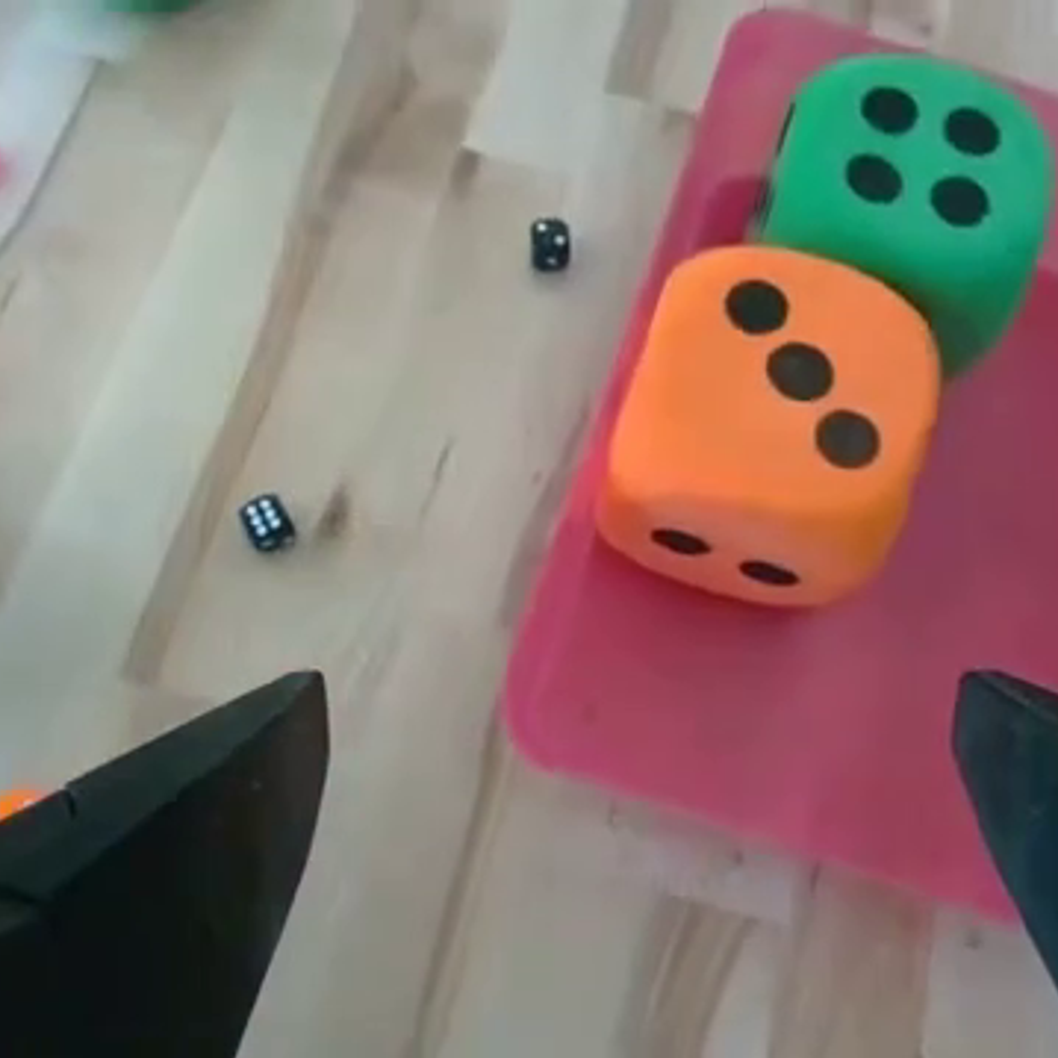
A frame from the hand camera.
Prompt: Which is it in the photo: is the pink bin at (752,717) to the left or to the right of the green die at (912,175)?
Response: Left

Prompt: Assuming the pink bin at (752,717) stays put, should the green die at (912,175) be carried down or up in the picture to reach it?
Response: Down

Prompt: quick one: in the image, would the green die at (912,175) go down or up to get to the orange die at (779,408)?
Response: Down

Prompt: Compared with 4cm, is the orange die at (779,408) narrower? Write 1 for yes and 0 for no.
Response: 0

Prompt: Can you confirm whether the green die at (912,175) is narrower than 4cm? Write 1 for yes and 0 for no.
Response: 0

